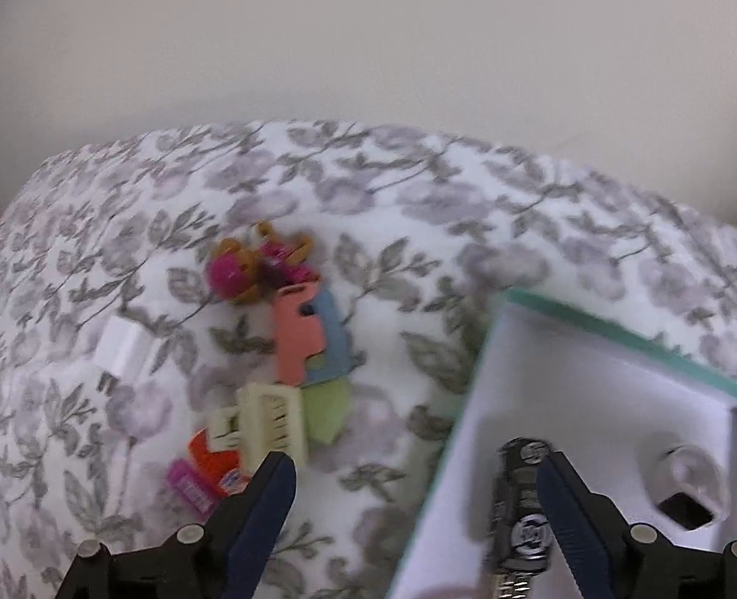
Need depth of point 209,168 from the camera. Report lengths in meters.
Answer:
Around 0.377 meters.
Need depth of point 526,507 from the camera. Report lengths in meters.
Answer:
Around 0.148 meters.
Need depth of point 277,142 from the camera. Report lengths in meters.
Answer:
Around 0.384 meters.
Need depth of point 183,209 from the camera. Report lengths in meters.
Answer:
Around 0.345 meters.
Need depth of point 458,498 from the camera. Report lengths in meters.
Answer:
Around 0.187 meters.
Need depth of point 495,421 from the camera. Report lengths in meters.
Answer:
Around 0.208 meters.
